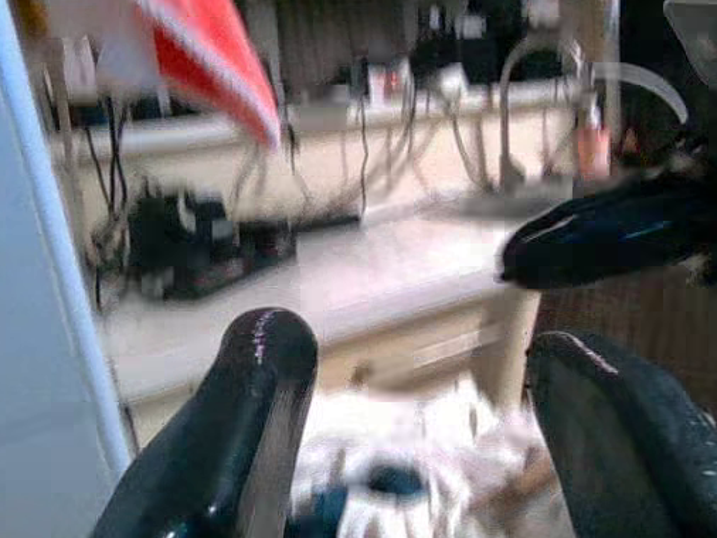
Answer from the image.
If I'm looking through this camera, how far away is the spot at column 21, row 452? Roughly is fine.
0.29 metres
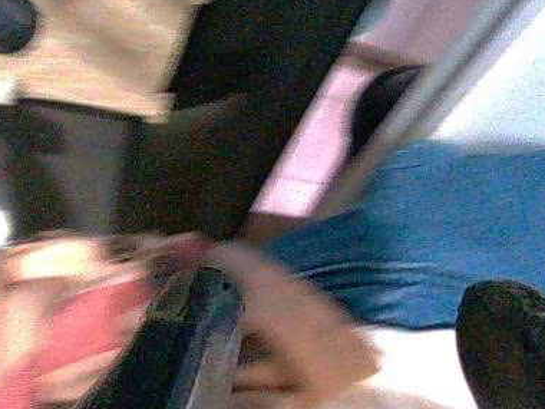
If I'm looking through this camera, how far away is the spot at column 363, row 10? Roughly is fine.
0.44 metres
